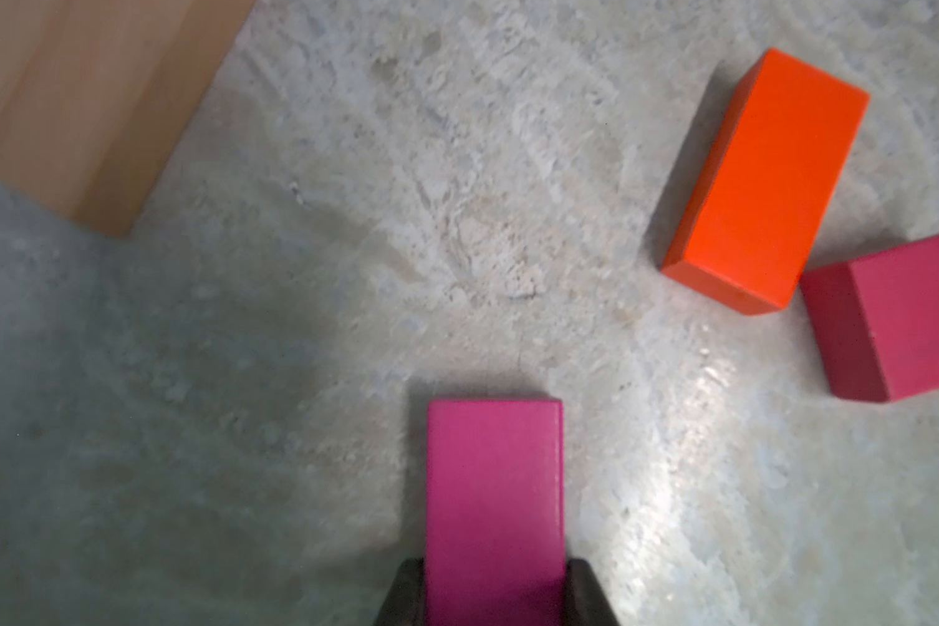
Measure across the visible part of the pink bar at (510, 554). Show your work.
True span ≈ 2.7 cm
Edges: (426, 554), (565, 554)
Span in pixels = 565 - 426 = 139 px
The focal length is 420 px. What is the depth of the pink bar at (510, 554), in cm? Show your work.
Distance = focal length × true span / span in pixels = 420 × 2.7 / 139 = 8.2 cm
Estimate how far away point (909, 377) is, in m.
0.085
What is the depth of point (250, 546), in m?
0.096
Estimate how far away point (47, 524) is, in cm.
9.7
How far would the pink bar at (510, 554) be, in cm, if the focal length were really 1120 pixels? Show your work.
Distance = focal length × true span / span in pixels = 1120 × 2.7 / 139 = 21.8 cm
